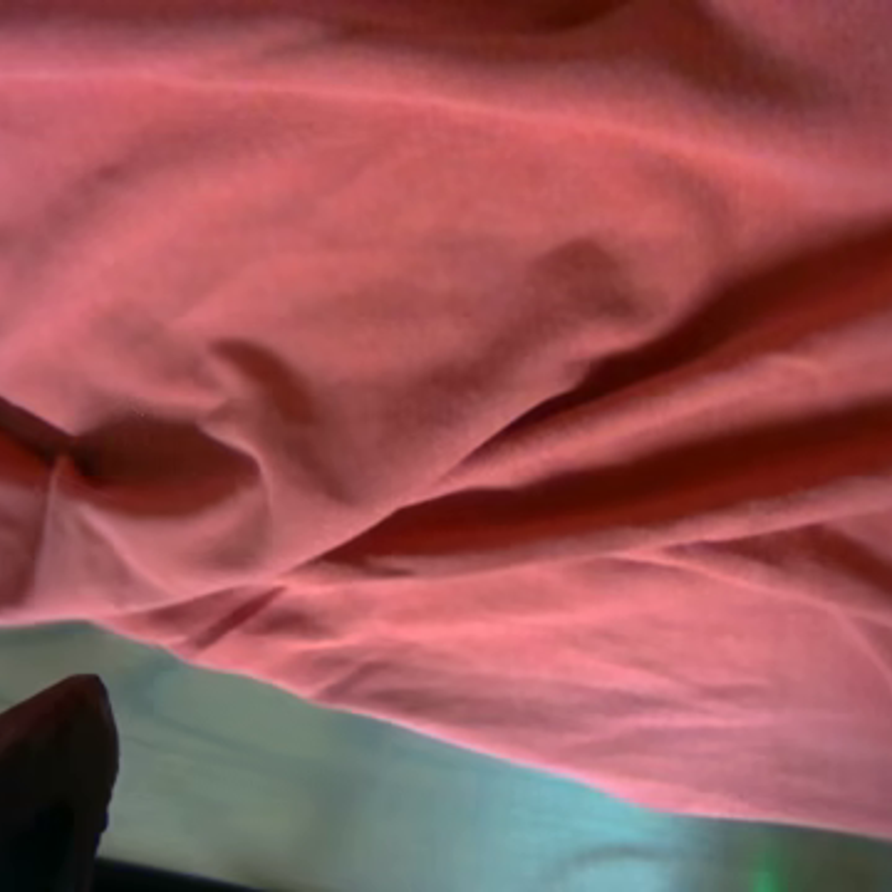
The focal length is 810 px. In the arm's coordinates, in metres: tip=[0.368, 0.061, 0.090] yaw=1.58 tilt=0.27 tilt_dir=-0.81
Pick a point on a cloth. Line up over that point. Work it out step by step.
Cloth: pixel (585, 372)
Going straight down, the gripper lands at: (596, 342)
Offset right in the image ≈ -0.002 m
Offset up in the image ≈ -0.007 m
Image right, in the arm's axes = (cos(yaw), sin(yaw)) = (cos(1.58), sin(1.58)) = (-0.009, 1.000)
Image up, in the arm's axes = (-sin(yaw), cos(yaw)) = (-1.000, -0.009)
Move = offset right · image right + offset up · image up = -0.002 · (-0.009, 1.000) + (-0.007) · (-1.000, -0.009) = (0.007, -0.002) m
Goal = tip + move = (0.368, 0.061) + (0.007, -0.002) = (0.375, 0.059) m
Distance to move = √(0.007² + (-0.002)²) = 0.007 m
Lined up before the move (within 0.02 m)? 0.007 < 0.02, so yes
